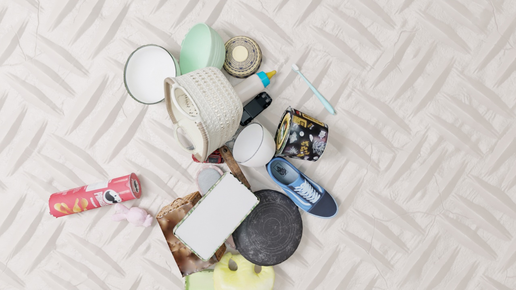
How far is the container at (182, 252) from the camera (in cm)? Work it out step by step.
Edge pixels: (175, 199), (206, 268)
Real span: about 20.1 cm
Span in the image = sqrt((206 - 175)^2 + (268 - 199)^2) = 76 px
Focal length: about 370 px
Depth = focal length * real span / span in the image = 370 * 20.1 / 76 = 97.9 cm
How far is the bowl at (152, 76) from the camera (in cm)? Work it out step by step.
Edge pixels: (151, 44), (151, 104)
Real span: about 15.9 cm
Span in the image = 104 - 44 = 60 px
Depth = focal length * real span / span in the image = 370 * 15.9 / 60 = 98.0 cm
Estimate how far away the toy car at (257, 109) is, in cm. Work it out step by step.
Edge pixels: (240, 124), (271, 97)
Real span: about 11.0 cm
Span in the image = sqrt((271 - 240)^2 + (124 - 97)^2) = 41 px
Depth = focal length * real span / span in the image = 370 * 11.0 / 41 = 99.3 cm
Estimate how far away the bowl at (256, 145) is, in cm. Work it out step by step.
Edge pixels: (253, 122), (253, 167)
Real span: about 11.6 cm
Span in the image = 167 - 122 = 45 px
Depth = focal length * real span / span in the image = 370 * 11.6 / 45 = 95.4 cm
